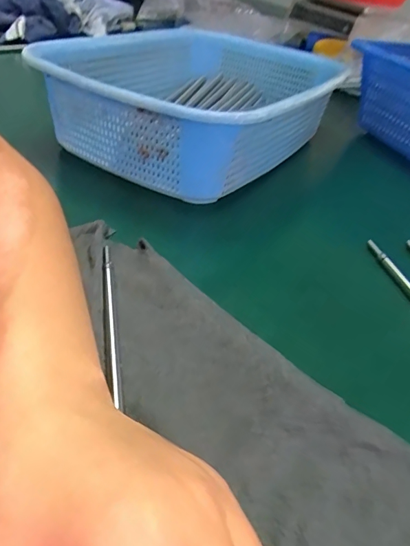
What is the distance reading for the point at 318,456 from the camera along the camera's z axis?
0.666 ft

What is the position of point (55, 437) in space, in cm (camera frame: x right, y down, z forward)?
(-5.0, 5.5, 14.7)

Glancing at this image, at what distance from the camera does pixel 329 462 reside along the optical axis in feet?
0.661

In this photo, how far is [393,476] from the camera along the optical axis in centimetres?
19.9

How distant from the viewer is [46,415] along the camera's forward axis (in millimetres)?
156

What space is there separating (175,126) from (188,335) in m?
0.164

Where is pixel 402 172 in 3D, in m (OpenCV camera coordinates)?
(0.248, -0.126, 0.549)

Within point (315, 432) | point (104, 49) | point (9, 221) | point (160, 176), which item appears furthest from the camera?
point (104, 49)

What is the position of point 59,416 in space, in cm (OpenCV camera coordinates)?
(-5.2, 5.1, 15.6)

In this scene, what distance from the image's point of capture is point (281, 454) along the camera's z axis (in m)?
0.201

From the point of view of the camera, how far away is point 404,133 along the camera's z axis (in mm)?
534

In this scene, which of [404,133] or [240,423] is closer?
[240,423]

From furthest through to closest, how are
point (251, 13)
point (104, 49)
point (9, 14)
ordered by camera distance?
point (251, 13), point (9, 14), point (104, 49)

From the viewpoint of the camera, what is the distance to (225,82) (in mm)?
566

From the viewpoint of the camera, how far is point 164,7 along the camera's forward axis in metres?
0.958

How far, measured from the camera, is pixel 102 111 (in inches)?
13.94

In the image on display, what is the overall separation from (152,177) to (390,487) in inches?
11.37

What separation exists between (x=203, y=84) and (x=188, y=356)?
43.8cm

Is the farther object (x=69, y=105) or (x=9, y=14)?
(x=9, y=14)

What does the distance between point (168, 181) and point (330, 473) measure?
0.855 feet

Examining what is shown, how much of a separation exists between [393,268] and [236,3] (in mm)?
868

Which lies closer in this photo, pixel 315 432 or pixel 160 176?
pixel 315 432

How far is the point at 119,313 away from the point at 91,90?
7.47 inches
